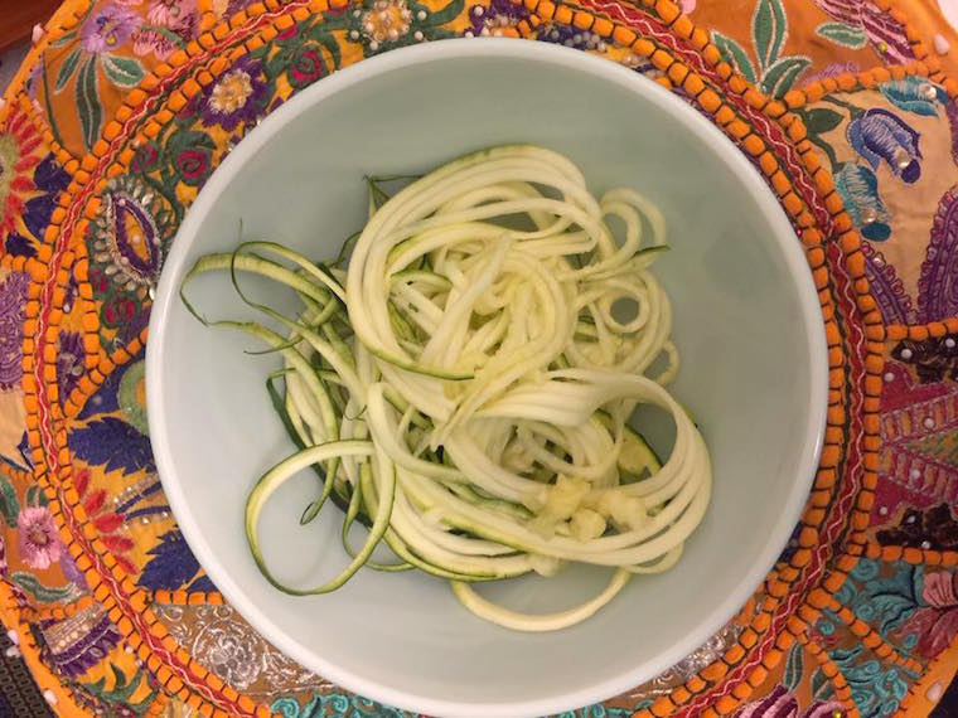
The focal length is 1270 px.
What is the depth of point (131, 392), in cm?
40.2
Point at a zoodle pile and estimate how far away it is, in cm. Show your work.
Pixel: (484, 379)
Opposite edges: (359, 232), (647, 572)
Apparent size = √((647 − 359)² + (572 − 232)²) = 446 px
Real size ≈ 14.5 cm
Depth = focal length × real size / apparent size = 1270 × 14.5 / 446 = 41.3 cm
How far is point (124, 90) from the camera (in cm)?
39.9
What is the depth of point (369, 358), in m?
0.418
